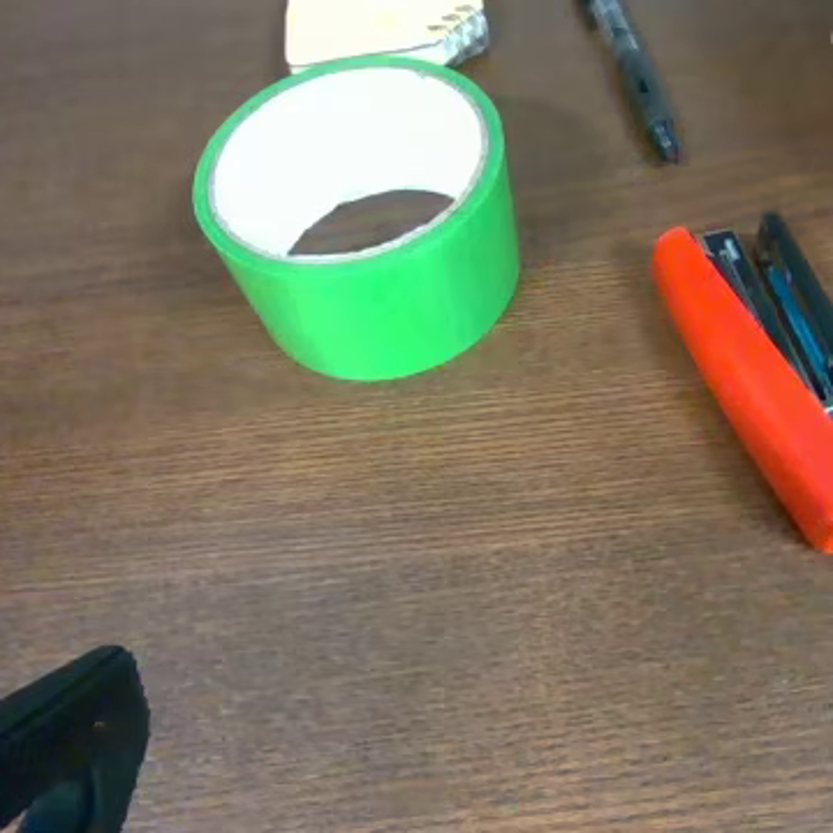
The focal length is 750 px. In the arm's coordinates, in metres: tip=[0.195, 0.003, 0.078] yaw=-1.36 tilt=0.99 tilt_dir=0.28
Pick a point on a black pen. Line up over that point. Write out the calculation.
Black pen: at (639, 72)
Spot straight below the gripper: (556, 762)
Offset right in the picture ≈ 0.035 m
Offset up in the picture ≈ 0.237 m
Picture right, in the arm's axes = (cos(yaw), sin(yaw)) = (cos(-1.36), sin(-1.36)) = (0.209, -0.978)
Picture up, in the arm's axes = (-sin(yaw), cos(yaw)) = (0.978, 0.209)
Move = offset right × picture right + offset up × picture up = 0.035 × (0.209, -0.978) + 0.237 × (0.978, 0.209) = (0.239, 0.015) m
Goal = tip + move = (0.195, 0.003) + (0.239, 0.015) = (0.434, 0.018) m
Length of the move = √(0.239² + 0.015²) = 0.239 m
Lined up before the move (within 0.02 m)? 0.239 ≥ 0.02, so no
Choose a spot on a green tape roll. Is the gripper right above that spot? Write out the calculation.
Green tape roll: at (371, 126)
Spot straight below the gripper: (556, 762)
Offset right in the picture ≈ -0.056 m
Offset up in the picture ≈ 0.188 m
Picture right, in the arm's axes = (cos(yaw), sin(yaw)) = (cos(-1.36), sin(-1.36)) = (0.209, -0.978)
Picture up, in the arm's axes = (-sin(yaw), cos(yaw)) = (0.978, 0.209)
Move = offset right × picture right + offset up × picture up = -0.056 × (0.209, -0.978) + 0.188 × (0.978, 0.209) = (0.172, 0.094) m
Goal = tip + move = (0.195, 0.003) + (0.172, 0.094) = (0.367, 0.097) m
Length of the move = √(0.172² + 0.094²) = 0.196 m
Lined up (within 0.02 m)? 0.196 ≥ 0.02, so no
